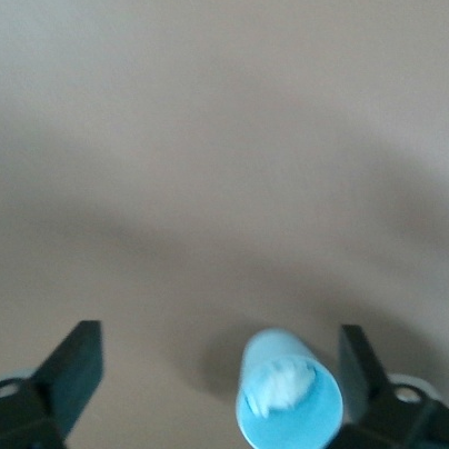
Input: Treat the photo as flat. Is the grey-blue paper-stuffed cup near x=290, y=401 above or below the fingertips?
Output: below
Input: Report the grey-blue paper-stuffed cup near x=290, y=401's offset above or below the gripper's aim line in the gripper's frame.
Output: 13.5 cm down
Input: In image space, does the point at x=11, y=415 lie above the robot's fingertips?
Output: no
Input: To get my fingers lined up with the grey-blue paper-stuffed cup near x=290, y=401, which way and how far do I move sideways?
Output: 4.6 cm to the right
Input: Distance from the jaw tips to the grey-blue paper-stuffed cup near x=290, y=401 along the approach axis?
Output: 18.5 cm
